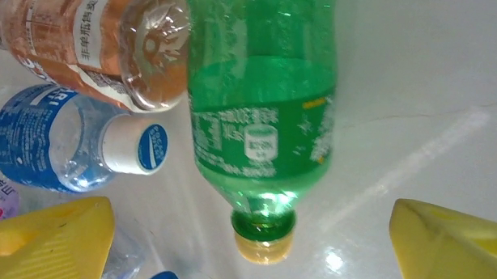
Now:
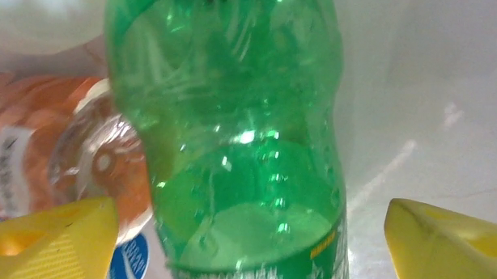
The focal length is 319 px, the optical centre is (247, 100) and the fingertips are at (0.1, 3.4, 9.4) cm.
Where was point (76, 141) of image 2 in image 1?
[140, 9]
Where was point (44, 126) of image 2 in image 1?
out of view
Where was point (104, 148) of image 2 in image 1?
[151, 34]
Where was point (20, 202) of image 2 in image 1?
[93, 50]
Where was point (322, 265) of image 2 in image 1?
[311, 121]
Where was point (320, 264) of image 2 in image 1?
[310, 119]
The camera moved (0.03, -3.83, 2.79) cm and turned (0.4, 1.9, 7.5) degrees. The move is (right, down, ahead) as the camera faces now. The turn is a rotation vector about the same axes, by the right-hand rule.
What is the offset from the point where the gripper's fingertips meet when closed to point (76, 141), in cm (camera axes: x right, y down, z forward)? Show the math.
Match in image 1: (140, 9)
Lens distortion: small
Corrected for the turn = (140, 9) rotated by (-0.4, -1.9, -7.5) degrees = (117, 26)
Parallax in y = 26 − 141 = -115 px
Pixels from centre = 26 − 100 = -74 px
Depth = (focal length × move down − pixels from centre × move ahead) ÷ parallax = (319 × (-3.83) − (-74) × 2.79) ÷ (-115) = (-1221.77 − (-206.46)) ÷ (-115) = -1015.31 ÷ (-115) = 8.8 cm
Right of the camera = (x − centre x) × depth ÷ focal length = (76 − 247) × 8.8 ÷ 319 = -4.7 cm
Down from the camera = (y − centre y) × depth ÷ focal length = (141 − 100) × 8.8 ÷ 319 = 1.1 cm
Offset = (right, down, depth) − fingertips = (-4.7, 1.1, 8.8) − (0.1, 3.4, 9.4) = (-4.8, -2.3, -0.6) cm
Would closing now pinch that exact spot? no
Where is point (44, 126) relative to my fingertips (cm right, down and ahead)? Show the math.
Match in image 1: out of view, so can't triangulate
Depth ≈ 8.9 cm
Right of the camera = (x − centre x) × depth ÷ focal length = (44 − 247) × 8.9 ÷ 319 = -5.7 cm
Down from the camera = (y − centre y) × depth ÷ focal length = (126 − 100) × 8.9 ÷ 319 = 0.7 cm
Offset = (right, down, depth) − fingertips = (-5.7, 0.7, 8.9) − (0.1, 3.4, 9.4) = (-5.8, -2.7, -0.5) cm
Would closing now pinch that exact spot? no
